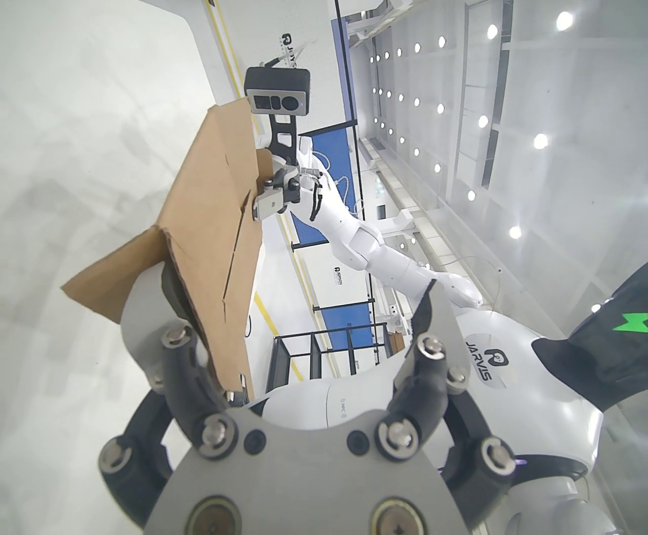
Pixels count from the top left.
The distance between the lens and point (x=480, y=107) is 3.75m.
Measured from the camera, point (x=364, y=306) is 3.97m away.
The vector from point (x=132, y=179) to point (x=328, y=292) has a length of 3.86m.
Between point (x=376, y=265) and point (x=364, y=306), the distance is 3.52m.
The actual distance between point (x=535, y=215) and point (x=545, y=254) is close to 0.58m.
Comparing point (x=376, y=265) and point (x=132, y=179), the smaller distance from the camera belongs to point (x=132, y=179).
